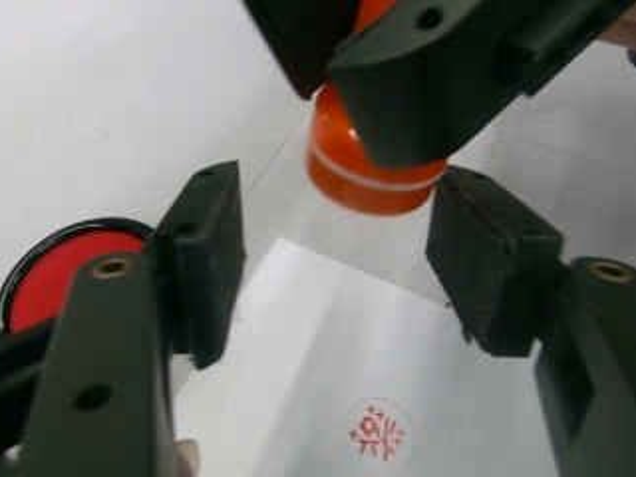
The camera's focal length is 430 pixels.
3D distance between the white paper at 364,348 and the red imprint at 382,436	29 millimeters
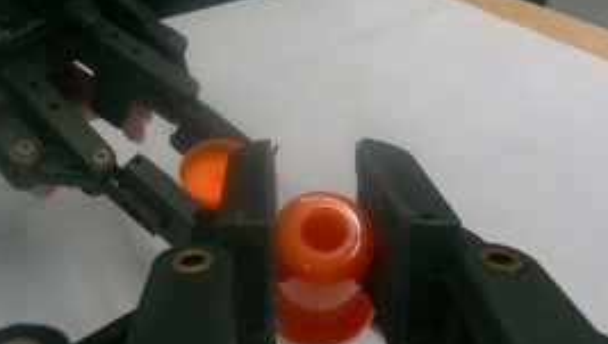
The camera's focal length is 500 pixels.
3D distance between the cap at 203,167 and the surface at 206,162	2 millimeters
